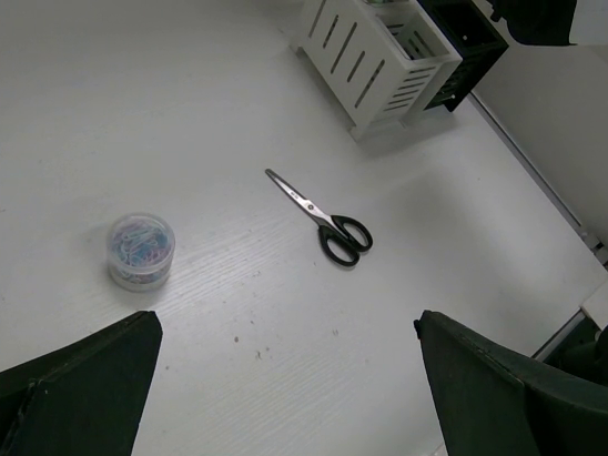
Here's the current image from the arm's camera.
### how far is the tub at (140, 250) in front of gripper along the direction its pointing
180 mm

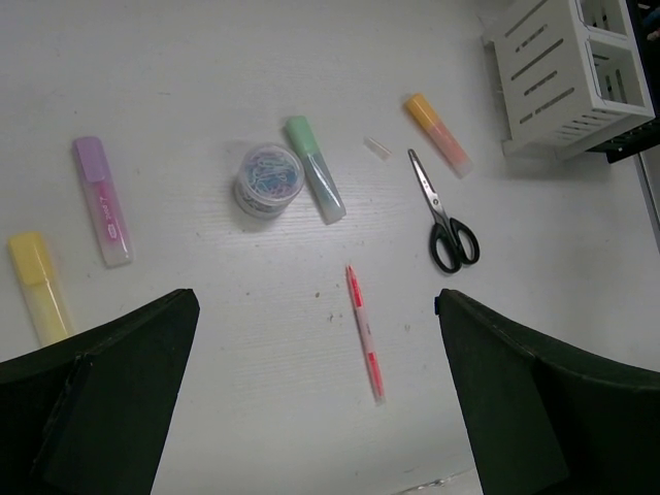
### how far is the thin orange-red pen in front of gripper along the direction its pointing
119 mm

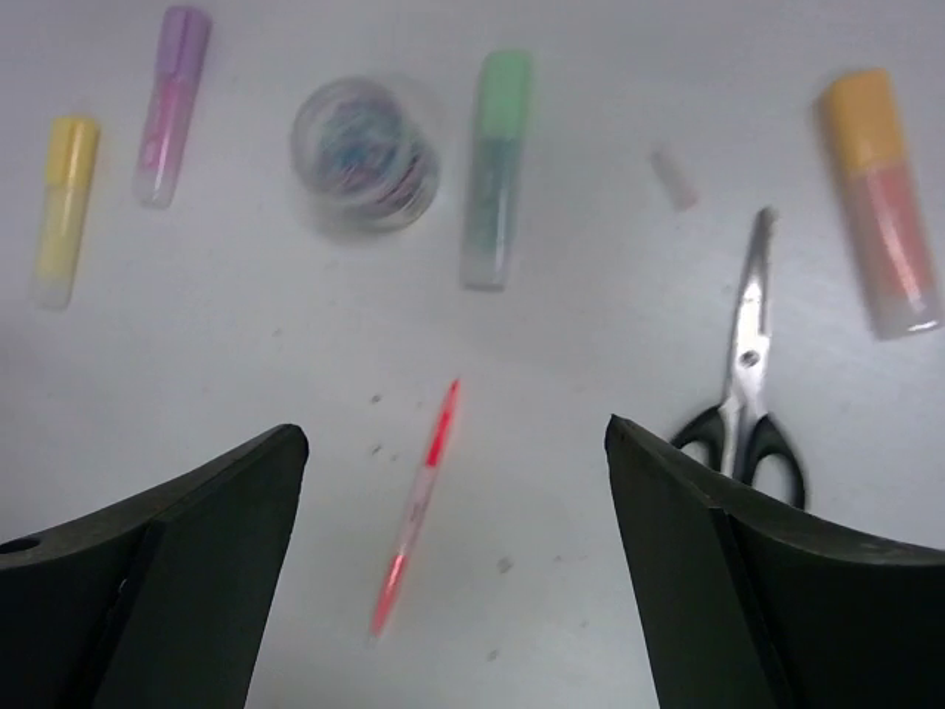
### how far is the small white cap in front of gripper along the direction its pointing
168 mm

